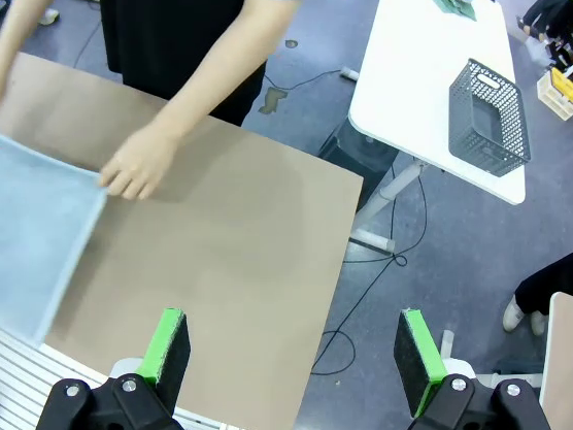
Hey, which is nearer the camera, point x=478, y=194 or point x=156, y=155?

point x=156, y=155

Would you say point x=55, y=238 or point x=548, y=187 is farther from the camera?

point x=548, y=187

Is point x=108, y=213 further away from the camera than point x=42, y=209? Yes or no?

yes

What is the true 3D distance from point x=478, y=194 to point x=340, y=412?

roughly 58.0 in

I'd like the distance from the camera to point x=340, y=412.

roughly 58.1 in

